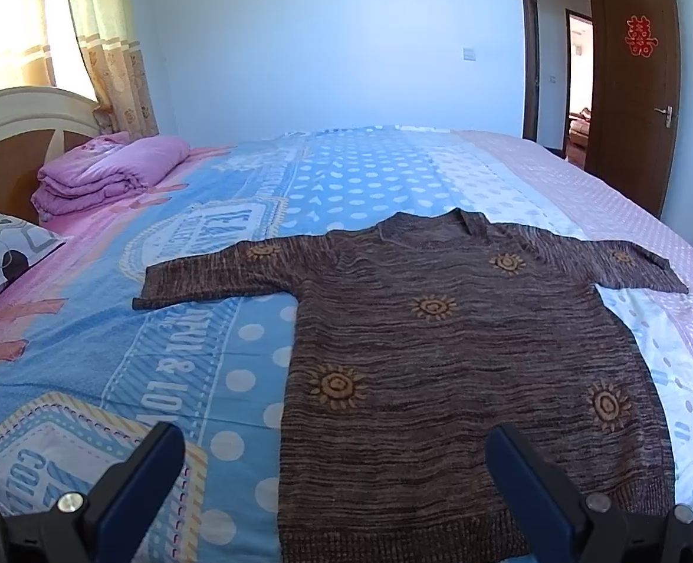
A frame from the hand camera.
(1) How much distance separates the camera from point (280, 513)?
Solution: approximately 222 mm
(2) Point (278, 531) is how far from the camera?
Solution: approximately 212 mm
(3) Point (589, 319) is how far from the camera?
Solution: approximately 371 mm
